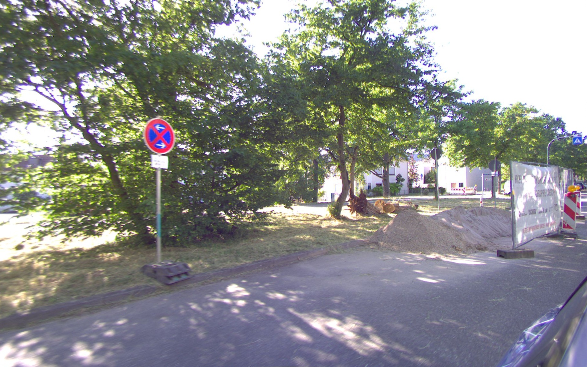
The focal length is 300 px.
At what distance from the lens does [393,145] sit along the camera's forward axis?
14339 mm

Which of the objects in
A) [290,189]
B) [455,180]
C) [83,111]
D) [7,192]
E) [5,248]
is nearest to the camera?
[83,111]

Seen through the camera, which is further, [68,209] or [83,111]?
[68,209]

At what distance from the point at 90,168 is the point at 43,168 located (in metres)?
1.04

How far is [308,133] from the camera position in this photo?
30.2 feet

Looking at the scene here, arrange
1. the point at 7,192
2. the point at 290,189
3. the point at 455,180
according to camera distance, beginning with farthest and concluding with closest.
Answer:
the point at 455,180
the point at 290,189
the point at 7,192

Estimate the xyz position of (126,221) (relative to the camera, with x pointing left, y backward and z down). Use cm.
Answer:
(397, -737, 98)

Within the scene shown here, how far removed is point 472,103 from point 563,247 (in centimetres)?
2382

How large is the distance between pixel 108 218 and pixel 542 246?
10.5 metres

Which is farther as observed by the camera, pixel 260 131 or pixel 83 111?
pixel 260 131

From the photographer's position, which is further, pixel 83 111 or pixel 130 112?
pixel 130 112

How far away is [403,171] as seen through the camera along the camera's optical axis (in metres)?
60.5

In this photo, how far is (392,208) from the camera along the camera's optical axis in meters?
14.4

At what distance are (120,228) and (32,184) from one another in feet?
9.26

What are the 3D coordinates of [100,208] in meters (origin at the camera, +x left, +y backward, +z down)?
(4.29, -6.88, 0.62)

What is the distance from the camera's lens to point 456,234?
25.0 feet

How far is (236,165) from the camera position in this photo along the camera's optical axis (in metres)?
8.07

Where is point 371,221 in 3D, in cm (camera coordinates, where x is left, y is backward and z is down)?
(-308, -1140, 150)

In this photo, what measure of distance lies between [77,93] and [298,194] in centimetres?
2267

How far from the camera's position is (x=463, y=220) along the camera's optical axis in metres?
9.01

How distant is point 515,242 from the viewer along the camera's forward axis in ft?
25.3

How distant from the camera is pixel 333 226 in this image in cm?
1043

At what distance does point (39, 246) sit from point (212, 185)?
4599 millimetres
